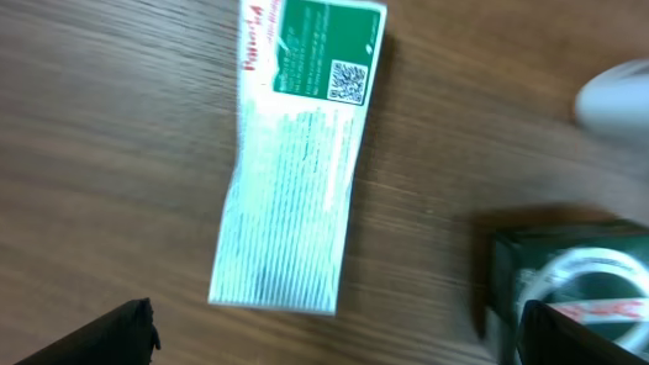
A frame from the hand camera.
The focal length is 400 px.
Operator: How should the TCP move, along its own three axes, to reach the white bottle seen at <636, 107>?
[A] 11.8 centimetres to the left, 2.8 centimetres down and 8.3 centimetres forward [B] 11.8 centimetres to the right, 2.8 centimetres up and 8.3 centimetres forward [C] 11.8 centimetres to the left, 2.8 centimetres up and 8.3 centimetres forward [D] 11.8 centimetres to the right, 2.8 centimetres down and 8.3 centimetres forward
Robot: B
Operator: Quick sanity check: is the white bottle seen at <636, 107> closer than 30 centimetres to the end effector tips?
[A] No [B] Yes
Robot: B
